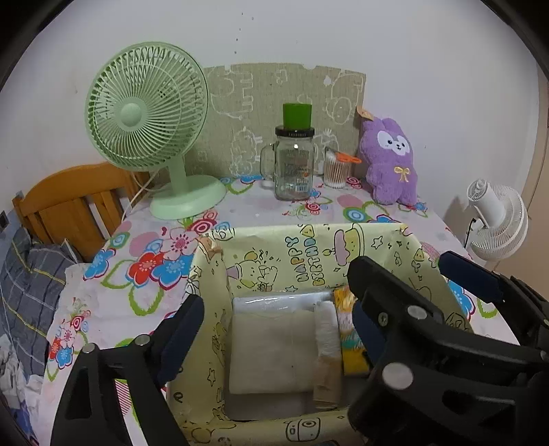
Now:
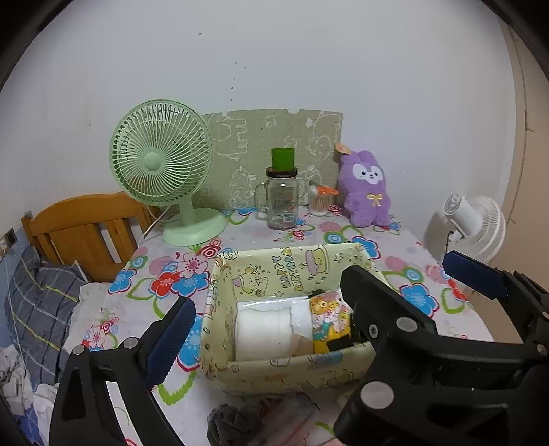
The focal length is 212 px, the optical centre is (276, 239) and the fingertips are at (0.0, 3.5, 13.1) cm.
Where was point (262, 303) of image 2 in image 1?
[269, 300]
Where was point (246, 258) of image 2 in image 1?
[246, 238]
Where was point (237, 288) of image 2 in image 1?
[234, 280]
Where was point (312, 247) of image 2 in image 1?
[342, 226]
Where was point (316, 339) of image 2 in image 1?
[346, 348]
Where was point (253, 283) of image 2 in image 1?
[256, 274]
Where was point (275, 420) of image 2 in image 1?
out of view
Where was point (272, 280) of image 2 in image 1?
[284, 271]
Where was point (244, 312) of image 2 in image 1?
[243, 312]
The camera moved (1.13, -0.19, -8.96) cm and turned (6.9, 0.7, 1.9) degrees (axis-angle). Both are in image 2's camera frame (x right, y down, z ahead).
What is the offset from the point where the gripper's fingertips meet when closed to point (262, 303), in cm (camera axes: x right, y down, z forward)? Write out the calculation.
Same point in image 1: (269, 300)
Lens distortion: small
With the camera's turn undone = (269, 300) rotated by (-6.9, -0.7, -1.9) degrees = (269, 329)
Shift in y = 329 − 303 = 26 px
Pixels from centre = 329 − 239 = 90 px
Depth = (focal length × move down − pixels from centre × move ahead) ÷ shift = (212 × (-0.19) − 90 × (-8.96)) ÷ 26 = (-40.28 − (-806.4)) ÷ 26 = 766.12 ÷ 26 = 29.5 cm
Right of the camera ≈ -2.0 cm
Down from the camera ≈ 9.2 cm
From the fingertips = (right, down, depth) − fingertips = (-2.0, 9.2, 29.5) − (0.0, 3.5, 13.1) = (-2.0, 5.7, 16.4) cm
Between the fingers? no
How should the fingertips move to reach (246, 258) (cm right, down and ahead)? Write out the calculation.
Same point in image 1: (246, 238)
Lens distortion: small
With the camera's turn undone = (246, 238) rotated by (-6.9, -0.7, -1.9) degrees = (244, 265)
Shift in y = 265 − 258 = 7 px, too small to triangulate
Estimated depth ≈ 26.2 cm
Right of the camera = (x − centre x) × depth ÷ focal length = (246 − 276) × 26.2 ÷ 212 = -3.7 cm
Down from the camera = (y − centre y) × depth ÷ focal length = (258 − 239) × 26.2 ÷ 212 = 2.3 cm
From the fingertips = (right, down, depth) − fingertips = (-3.7, 2.3, 26.2) − (0.0, 3.5, 13.1) = (-3.7, -1.2, 13.1) cm
Between the fingers? no
